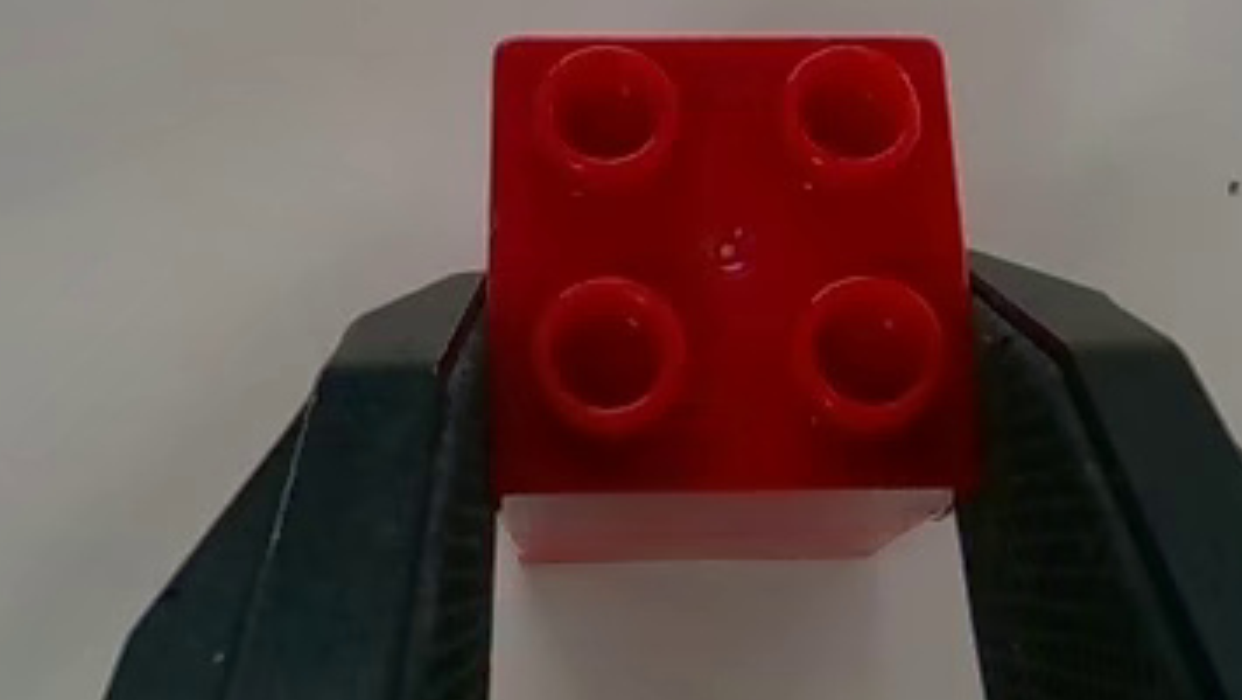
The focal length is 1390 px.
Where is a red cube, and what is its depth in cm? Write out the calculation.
Position in the image: (729, 295)
Opposite edges: (488, 299), (967, 299)
Span in the image = 967 - 488 = 479 px
Actual span: about 3.0 cm
Depth = focal length * actual span / span in the image = 1390 * 3.0 / 479 = 8.7 cm
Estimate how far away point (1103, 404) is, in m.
0.072
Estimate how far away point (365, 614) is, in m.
0.063
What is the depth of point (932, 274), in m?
0.088
